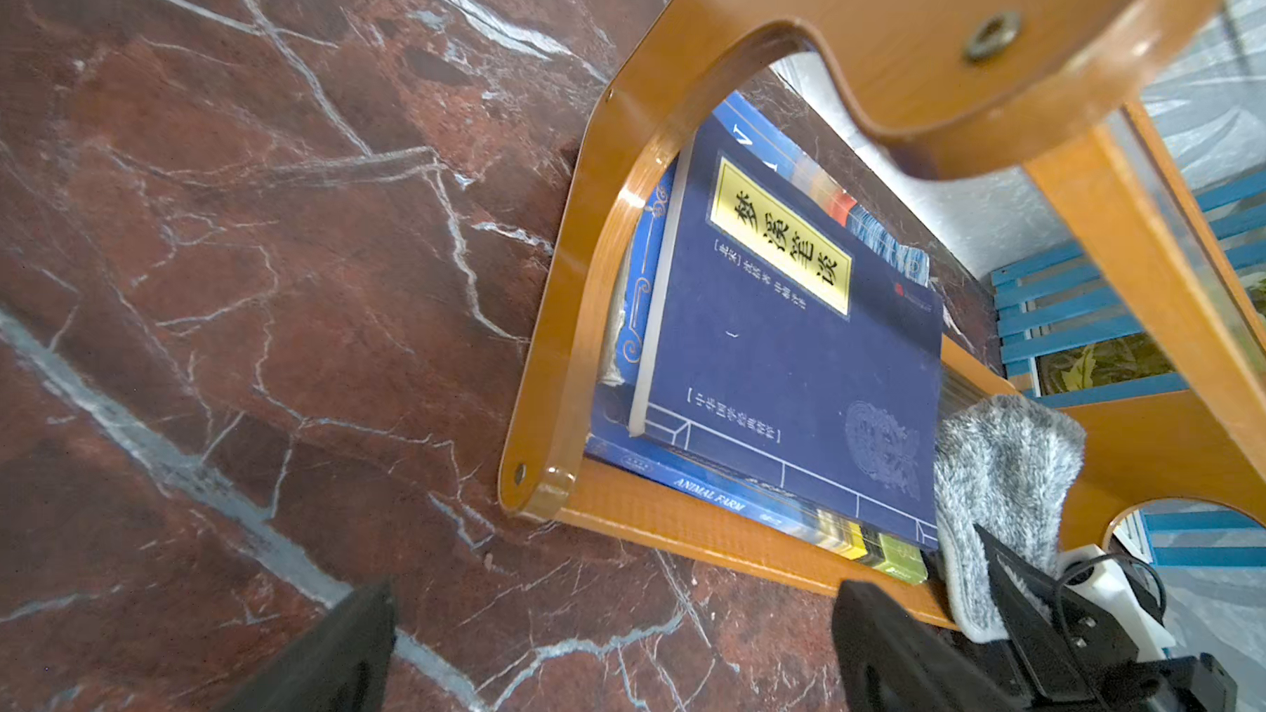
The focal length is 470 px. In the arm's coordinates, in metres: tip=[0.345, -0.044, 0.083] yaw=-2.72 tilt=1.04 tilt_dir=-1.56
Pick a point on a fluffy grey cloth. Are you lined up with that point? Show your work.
Fluffy grey cloth: pixel (1012, 449)
Going straight down, the gripper lands at: (483, 597)
Gap right in the picture ≈ 0.289 m
Gap up in the picture ≈ 0.069 m
Picture right, in the arm's axes = (cos(yaw), sin(yaw)) = (cos(-2.72), sin(-2.72)) = (-0.912, -0.409)
Picture up, in the arm's axes = (-sin(yaw), cos(yaw)) = (0.409, -0.912)
Move = gap right × picture right + gap up × picture up = 0.289 × (-0.912, -0.409) + 0.069 × (0.409, -0.912) = (-0.235, -0.181) m
New position = tip + move = (0.345, -0.044) + (-0.235, -0.181) = (0.110, -0.225) m
Length of the move = √((-0.235)² + (-0.181)²) = 0.297 m
Lined up (within 0.02 m)? 0.297 ≥ 0.02, so no
